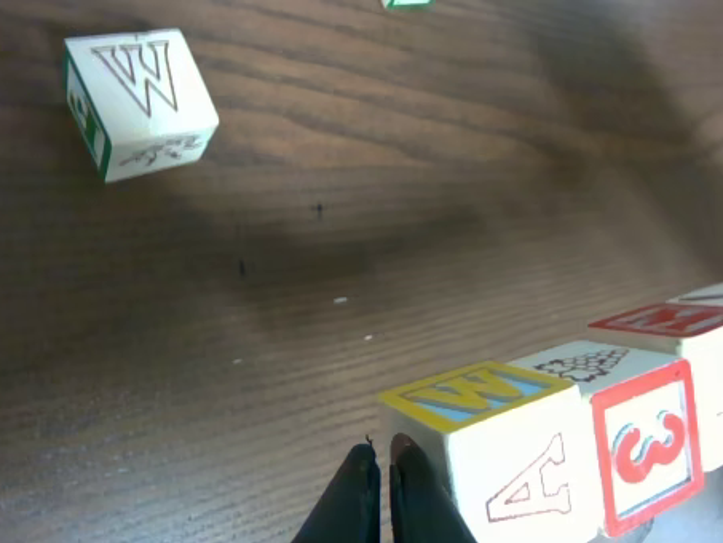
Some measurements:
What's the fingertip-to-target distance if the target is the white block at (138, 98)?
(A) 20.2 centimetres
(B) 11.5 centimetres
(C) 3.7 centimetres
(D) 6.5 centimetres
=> (B) 11.5 centimetres
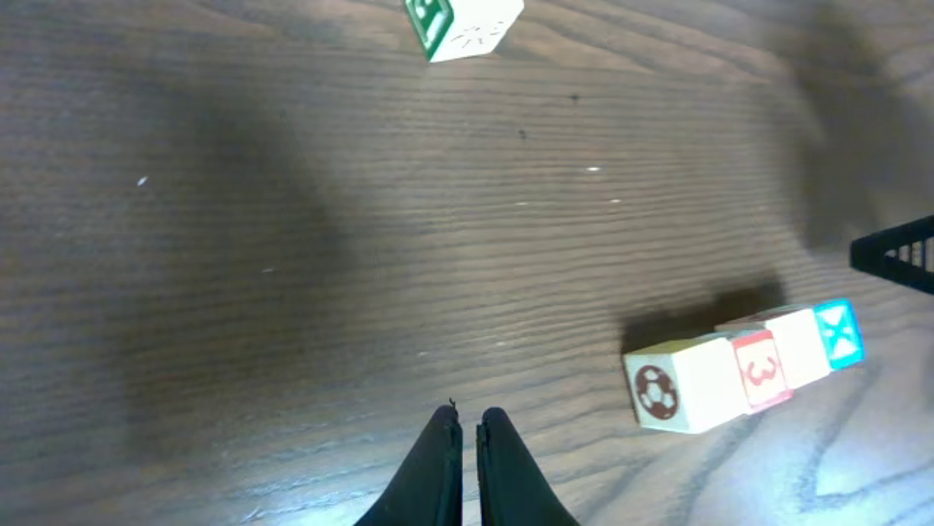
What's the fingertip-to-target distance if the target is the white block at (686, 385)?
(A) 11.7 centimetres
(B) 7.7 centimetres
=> (A) 11.7 centimetres
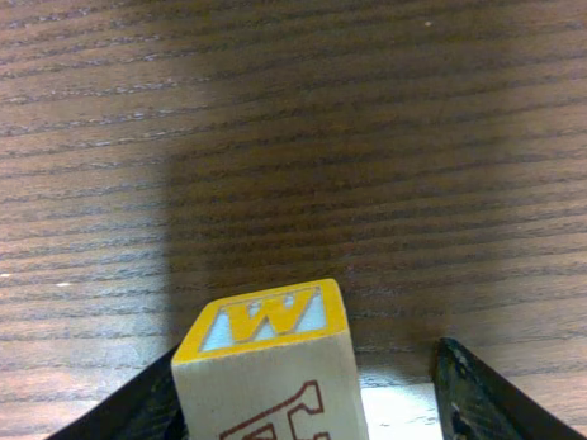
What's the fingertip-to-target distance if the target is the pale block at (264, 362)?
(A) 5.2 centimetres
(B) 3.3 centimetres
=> (B) 3.3 centimetres
